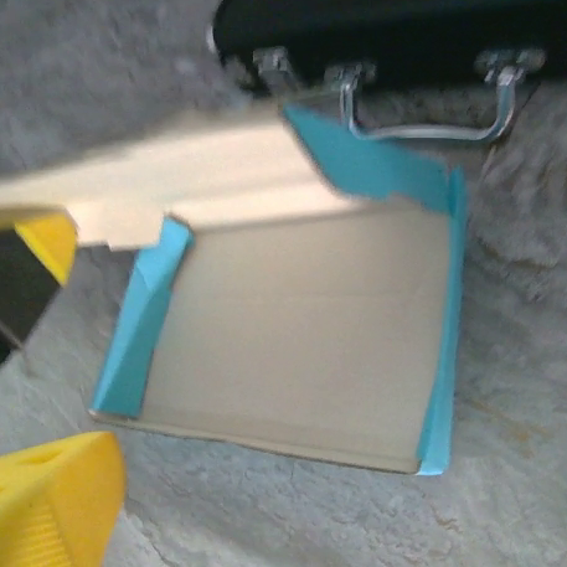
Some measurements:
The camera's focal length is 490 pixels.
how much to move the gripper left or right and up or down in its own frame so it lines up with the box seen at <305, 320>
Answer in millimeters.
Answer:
The gripper should go 21 mm to the left and 66 mm down.
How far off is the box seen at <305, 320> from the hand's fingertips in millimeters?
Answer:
I'd put it at 172 mm.
